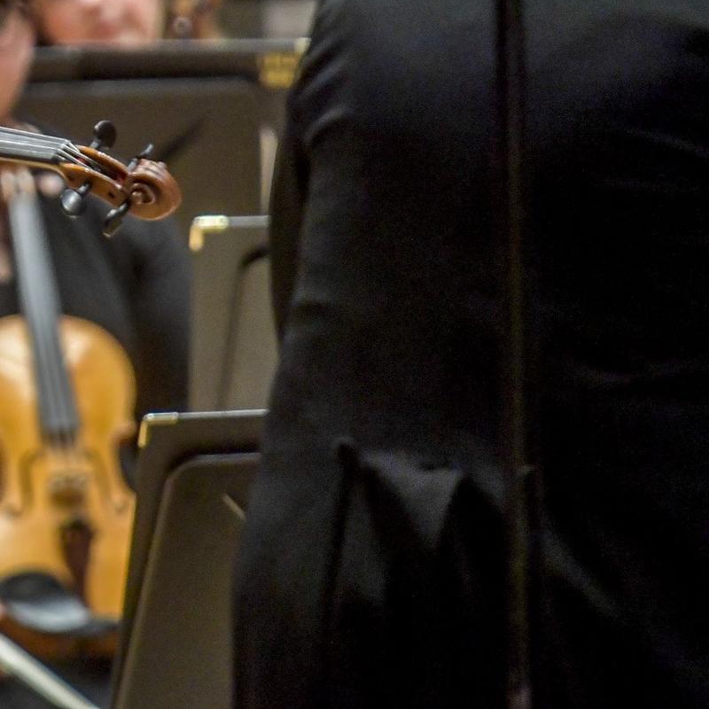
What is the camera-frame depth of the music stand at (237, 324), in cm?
971.2
